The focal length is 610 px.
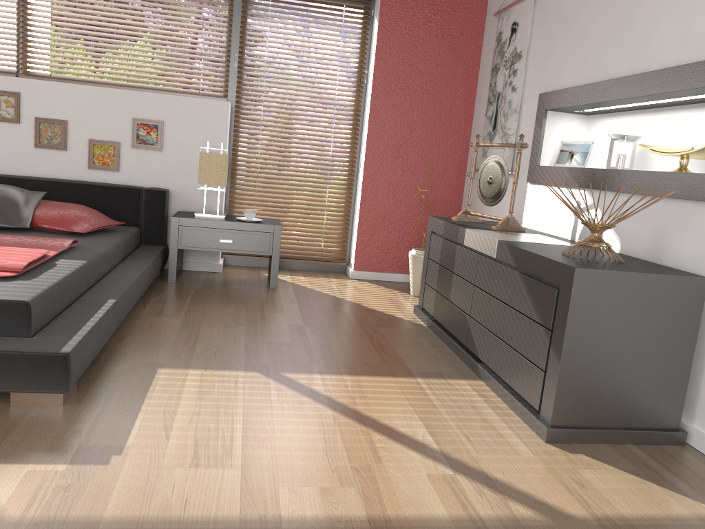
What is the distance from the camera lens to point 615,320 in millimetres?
2062

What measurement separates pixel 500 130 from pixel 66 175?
2.93 meters

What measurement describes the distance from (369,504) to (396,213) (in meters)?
3.23

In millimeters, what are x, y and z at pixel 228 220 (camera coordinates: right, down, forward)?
(-800, -283, 3953)

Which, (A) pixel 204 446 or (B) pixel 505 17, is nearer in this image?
(A) pixel 204 446

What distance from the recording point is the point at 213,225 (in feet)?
12.8

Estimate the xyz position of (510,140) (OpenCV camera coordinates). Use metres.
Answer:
(1.00, -0.79, 3.88)

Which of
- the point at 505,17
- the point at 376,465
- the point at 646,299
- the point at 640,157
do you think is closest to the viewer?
the point at 376,465

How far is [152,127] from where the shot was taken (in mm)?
4161

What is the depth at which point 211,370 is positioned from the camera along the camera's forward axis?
2439mm

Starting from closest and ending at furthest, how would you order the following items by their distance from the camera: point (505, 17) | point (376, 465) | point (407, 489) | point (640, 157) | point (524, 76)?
1. point (407, 489)
2. point (376, 465)
3. point (640, 157)
4. point (524, 76)
5. point (505, 17)

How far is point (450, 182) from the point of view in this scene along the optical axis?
468 centimetres

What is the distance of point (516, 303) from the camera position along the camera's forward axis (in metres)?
2.42

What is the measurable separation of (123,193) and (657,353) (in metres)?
3.29

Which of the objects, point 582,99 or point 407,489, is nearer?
point 407,489

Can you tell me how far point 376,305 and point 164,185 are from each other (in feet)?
5.62

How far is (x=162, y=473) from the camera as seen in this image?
1.64 meters

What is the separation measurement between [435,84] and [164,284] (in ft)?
7.90

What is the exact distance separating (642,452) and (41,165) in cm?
390

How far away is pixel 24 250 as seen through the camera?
2.63 m

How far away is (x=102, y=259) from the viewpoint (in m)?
3.03

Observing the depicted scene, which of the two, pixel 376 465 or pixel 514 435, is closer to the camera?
pixel 376 465

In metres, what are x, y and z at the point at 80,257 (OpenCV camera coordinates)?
(-1.27, -0.03, 2.85)
